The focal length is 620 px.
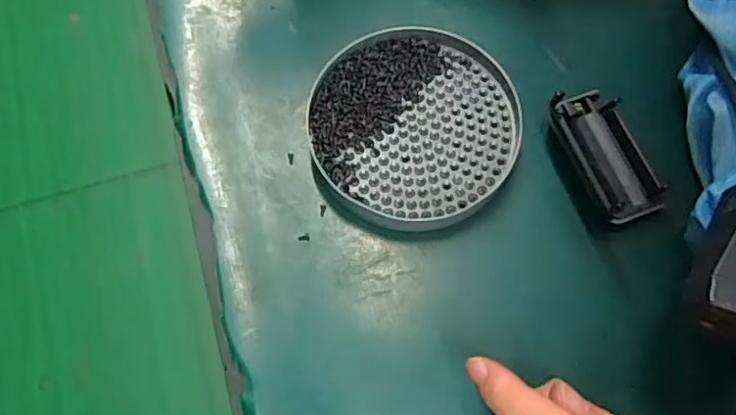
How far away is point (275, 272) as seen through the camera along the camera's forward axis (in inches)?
12.79

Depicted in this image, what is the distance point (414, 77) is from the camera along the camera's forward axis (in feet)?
1.157

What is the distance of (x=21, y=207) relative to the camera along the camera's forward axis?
350 millimetres

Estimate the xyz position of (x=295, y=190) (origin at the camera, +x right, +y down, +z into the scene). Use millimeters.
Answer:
(-40, -9, 342)

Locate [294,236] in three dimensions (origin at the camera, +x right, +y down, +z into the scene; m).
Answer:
(-0.039, 0.015, 0.333)

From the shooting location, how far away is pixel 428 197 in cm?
33.1

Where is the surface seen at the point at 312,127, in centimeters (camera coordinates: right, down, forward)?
(-3.0, -4.3, 33.8)

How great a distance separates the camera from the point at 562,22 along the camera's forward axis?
1.247 ft

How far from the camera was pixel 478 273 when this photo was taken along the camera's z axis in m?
0.330

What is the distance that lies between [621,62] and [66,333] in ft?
1.143

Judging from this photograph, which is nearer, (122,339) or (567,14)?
(122,339)

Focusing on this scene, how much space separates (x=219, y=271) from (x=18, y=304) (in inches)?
4.37

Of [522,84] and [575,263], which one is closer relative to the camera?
[575,263]

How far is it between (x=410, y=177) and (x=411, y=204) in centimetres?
1.5

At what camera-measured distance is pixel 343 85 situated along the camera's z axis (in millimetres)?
347

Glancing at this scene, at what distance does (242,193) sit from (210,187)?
1.7 centimetres

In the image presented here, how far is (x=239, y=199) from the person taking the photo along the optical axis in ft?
1.112

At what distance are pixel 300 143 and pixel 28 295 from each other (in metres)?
0.167

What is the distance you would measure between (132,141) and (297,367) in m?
0.163

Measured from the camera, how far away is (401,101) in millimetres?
348
